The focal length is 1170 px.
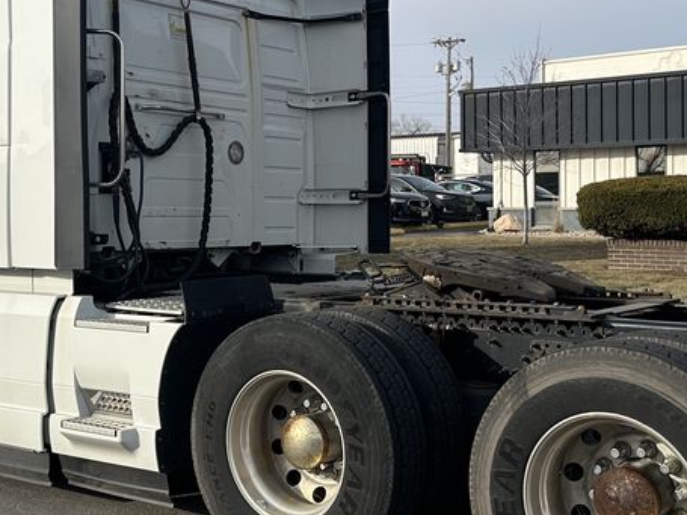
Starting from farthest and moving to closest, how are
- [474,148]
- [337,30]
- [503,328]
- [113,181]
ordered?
[474,148] → [337,30] → [113,181] → [503,328]

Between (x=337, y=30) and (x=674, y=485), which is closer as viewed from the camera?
(x=674, y=485)

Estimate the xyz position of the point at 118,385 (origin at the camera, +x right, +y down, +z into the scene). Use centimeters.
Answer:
(-105, 60, 545)

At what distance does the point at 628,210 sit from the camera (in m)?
17.0

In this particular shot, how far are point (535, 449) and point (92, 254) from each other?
2.58 m

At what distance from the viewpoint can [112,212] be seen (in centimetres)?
594

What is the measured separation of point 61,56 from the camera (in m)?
5.50

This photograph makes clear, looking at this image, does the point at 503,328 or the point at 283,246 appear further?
the point at 283,246

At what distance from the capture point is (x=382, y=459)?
14.6 feet

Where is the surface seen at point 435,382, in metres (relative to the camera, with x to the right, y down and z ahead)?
(0.36, 0.49, 4.63)

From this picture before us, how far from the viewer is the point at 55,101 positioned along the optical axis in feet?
18.1

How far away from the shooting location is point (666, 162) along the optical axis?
28.3m

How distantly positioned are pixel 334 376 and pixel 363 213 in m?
2.84

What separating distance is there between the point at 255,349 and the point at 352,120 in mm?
2611

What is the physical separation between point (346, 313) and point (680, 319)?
1456 millimetres

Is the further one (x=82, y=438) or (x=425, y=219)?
(x=425, y=219)

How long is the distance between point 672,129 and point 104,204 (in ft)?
77.0

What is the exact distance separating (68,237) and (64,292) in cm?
38

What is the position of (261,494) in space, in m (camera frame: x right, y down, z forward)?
(-0.35, 1.00, 4.97)

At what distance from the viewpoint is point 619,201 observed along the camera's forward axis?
17.1 meters

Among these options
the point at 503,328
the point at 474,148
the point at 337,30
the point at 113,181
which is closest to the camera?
the point at 503,328

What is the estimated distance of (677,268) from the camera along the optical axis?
17042 mm

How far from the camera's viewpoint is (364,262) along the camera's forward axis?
6.11 m
